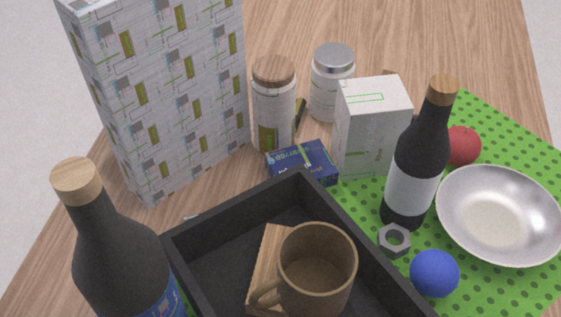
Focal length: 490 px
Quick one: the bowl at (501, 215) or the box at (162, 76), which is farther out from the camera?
bowl
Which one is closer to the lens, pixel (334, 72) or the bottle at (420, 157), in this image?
bottle at (420, 157)
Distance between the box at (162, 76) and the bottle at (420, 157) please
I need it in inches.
11.8
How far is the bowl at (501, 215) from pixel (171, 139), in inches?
17.7
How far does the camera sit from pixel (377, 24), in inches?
37.5
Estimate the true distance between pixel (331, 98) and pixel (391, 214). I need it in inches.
8.1
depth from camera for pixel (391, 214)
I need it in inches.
24.6
